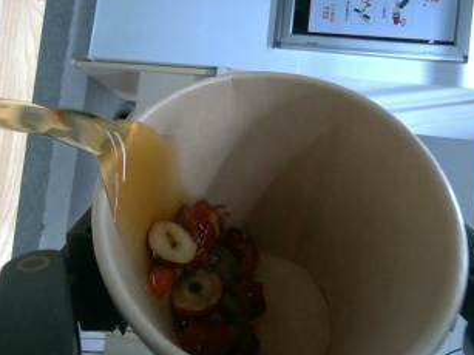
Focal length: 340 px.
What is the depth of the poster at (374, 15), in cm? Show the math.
True size ≈ 58.9 cm
Edge pixels: (309, 15), (456, 15)
Apparent size = 456 - 309 = 147 px
Distance = focal length × true size / apparent size = 340 × 58.9 / 147 = 136.2 cm
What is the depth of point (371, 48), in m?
1.387
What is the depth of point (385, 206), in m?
0.090
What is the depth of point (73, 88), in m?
1.541
